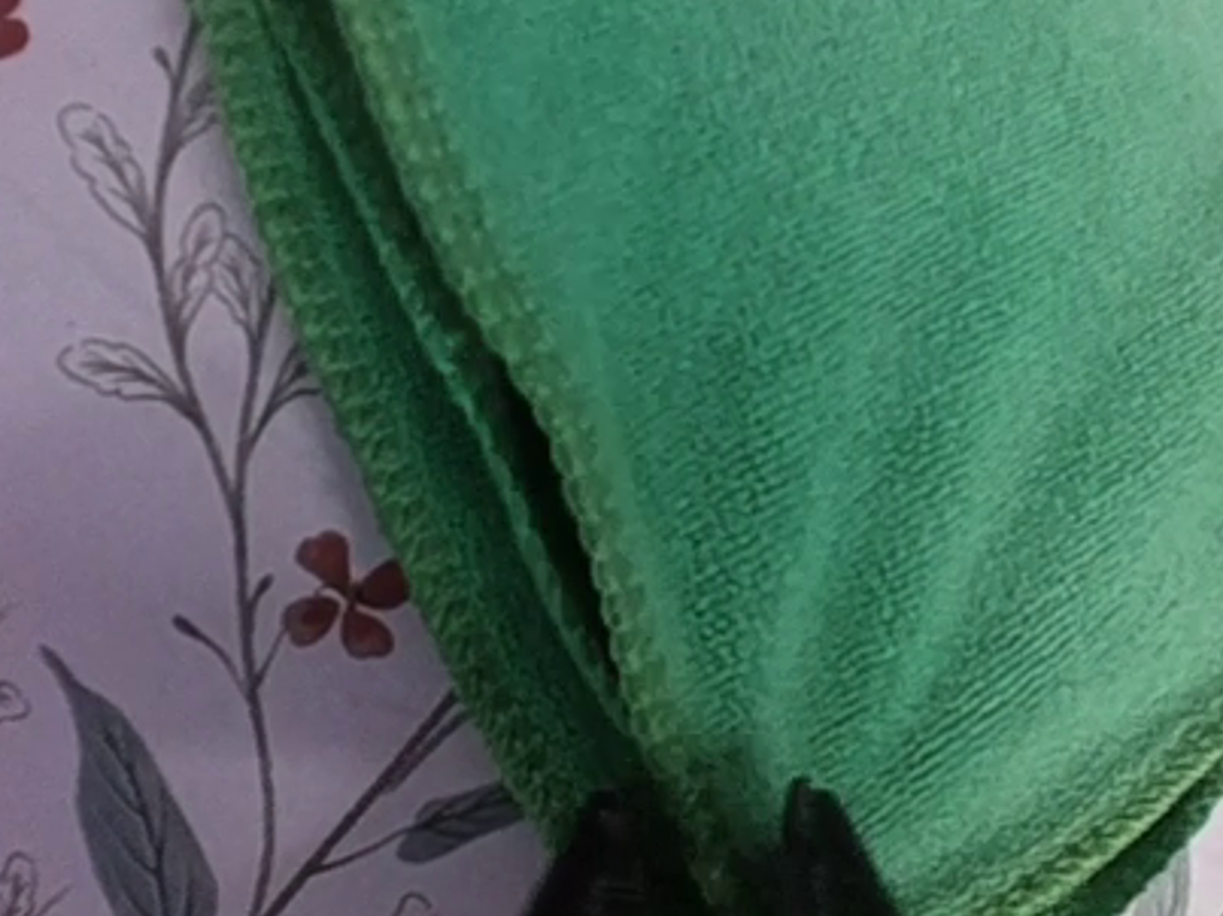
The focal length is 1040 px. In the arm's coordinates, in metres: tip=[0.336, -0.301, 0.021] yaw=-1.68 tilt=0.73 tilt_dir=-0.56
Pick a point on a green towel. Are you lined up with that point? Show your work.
Green towel: at (933, 207)
Where the gripper would land if lowered straight down: (700, 820)
Error right in the picture ≈ 0.030 m
Error up in the picture ≈ 0.067 m
Picture right, in the arm's axes = (cos(yaw), sin(yaw)) = (cos(-1.68), sin(-1.68)) = (-0.109, -0.994)
Picture up, in the arm's axes = (-sin(yaw), cos(yaw)) = (0.994, -0.109)
Move = error right × picture right + error up × picture up = 0.030 × (-0.109, -0.994) + 0.067 × (0.994, -0.109) = (0.063, -0.037) m
New position = tip + move = (0.336, -0.301) + (0.063, -0.037) = (0.399, -0.338) m
Length of the move = √(0.063² + (-0.037)²) = 0.073 m
Lined up (within 0.02 m)? 0.073 ≥ 0.02, so no
